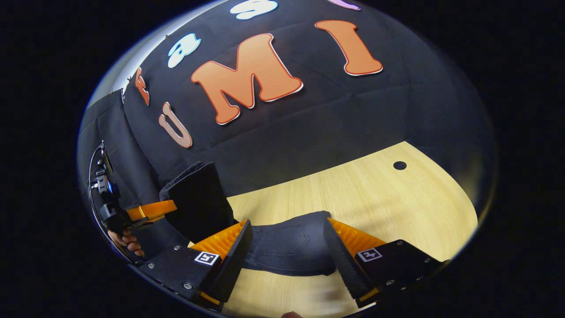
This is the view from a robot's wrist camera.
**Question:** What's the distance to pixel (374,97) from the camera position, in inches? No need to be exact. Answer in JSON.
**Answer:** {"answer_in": 15}

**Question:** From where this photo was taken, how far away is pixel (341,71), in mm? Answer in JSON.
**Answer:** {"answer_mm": 336}

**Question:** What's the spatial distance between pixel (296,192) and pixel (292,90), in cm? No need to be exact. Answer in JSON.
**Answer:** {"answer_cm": 43}

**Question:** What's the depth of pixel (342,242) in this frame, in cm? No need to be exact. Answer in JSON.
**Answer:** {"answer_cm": 9}

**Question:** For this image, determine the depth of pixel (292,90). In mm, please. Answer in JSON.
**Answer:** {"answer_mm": 403}

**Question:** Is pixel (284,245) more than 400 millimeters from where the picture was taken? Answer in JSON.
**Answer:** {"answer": false}

